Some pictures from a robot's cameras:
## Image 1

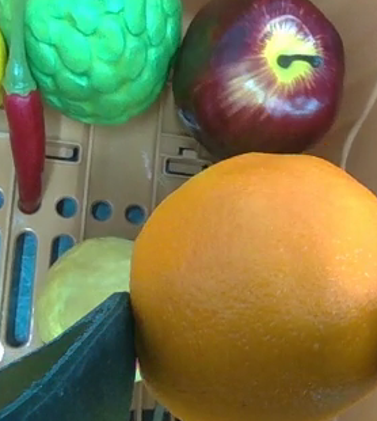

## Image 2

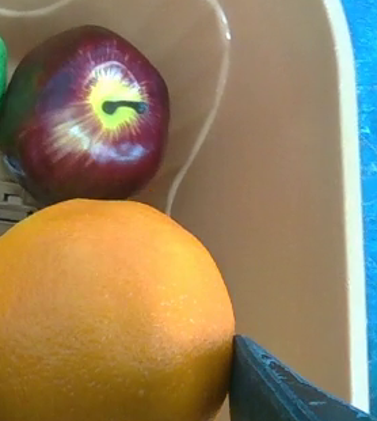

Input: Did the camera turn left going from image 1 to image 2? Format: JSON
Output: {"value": "no"}
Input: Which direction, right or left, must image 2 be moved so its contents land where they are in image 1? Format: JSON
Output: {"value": "right"}
